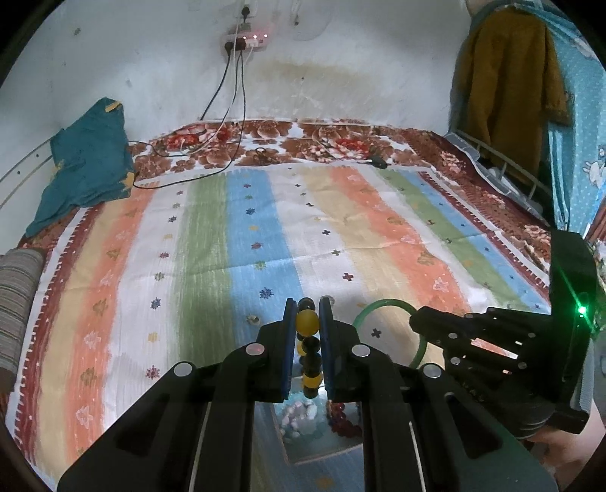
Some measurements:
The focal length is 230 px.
Compute the norm of the vector from the spot at (404, 98) to the tray @ (321, 450). A rough figure will do.
approximately 52 inches
Based on this photo, what's the distance between the spot at (422, 79) and the spot at (291, 285)? A rough figure will do.
approximately 48 inches
Checking: how far is the tray @ (321, 450) from my camera right now? A rough figure will do.
approximately 8 inches
What's the distance between the spot at (128, 384) and the spot at (397, 133)? A rough figure will do.
approximately 51 inches
